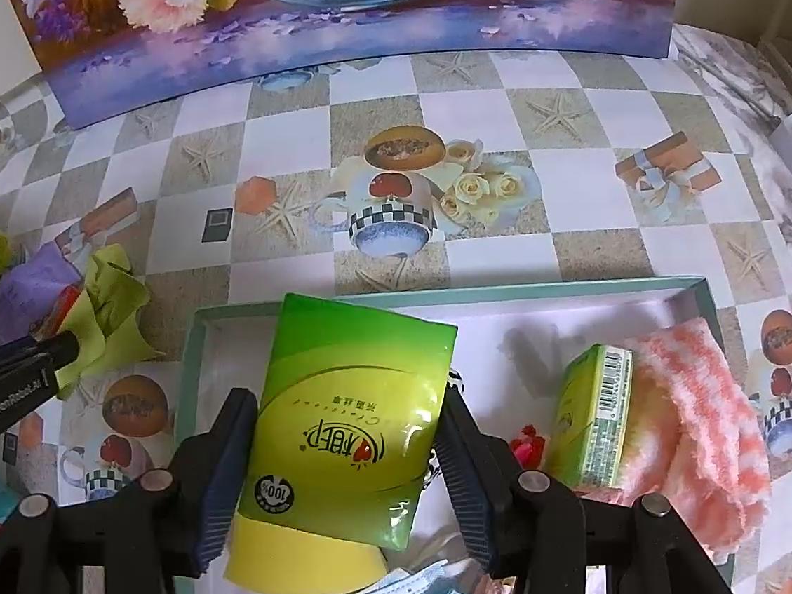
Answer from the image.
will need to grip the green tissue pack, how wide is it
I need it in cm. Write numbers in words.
four centimetres
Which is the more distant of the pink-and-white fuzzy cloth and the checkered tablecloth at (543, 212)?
the checkered tablecloth
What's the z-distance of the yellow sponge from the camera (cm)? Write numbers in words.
sixteen centimetres
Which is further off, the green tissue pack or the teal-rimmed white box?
the teal-rimmed white box
